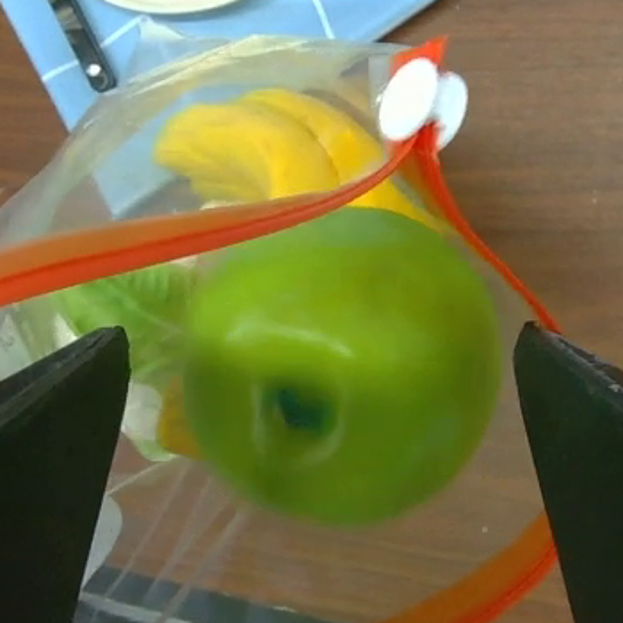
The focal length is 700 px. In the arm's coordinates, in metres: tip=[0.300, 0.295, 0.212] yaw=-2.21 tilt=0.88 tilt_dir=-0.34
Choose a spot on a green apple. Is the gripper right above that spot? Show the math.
Green apple: pixel (344, 335)
Spot straight below the gripper: (343, 331)
Offset right in the picture: about 0.000 m
Offset up in the picture: about -0.001 m
Picture right, in the arm's axes = (cos(yaw), sin(yaw)) = (cos(-2.21), sin(-2.21)) = (-0.597, -0.803)
Picture up, in the arm's axes = (-sin(yaw), cos(yaw)) = (0.803, -0.597)
Move = offset right * picture right + offset up * picture up = 0.000 * (-0.597, -0.803) + (-0.001) * (0.803, -0.597) = (-0.001, 0.001) m
Goal = tip + move = (0.300, 0.295) + (-0.001, 0.001) = (0.299, 0.296) m
Distance to move = sqrt((-0.001)^2 + 0.001^2) = 0.001 m
Lined up (within 0.02 m)? 0.001 < 0.02, so yes
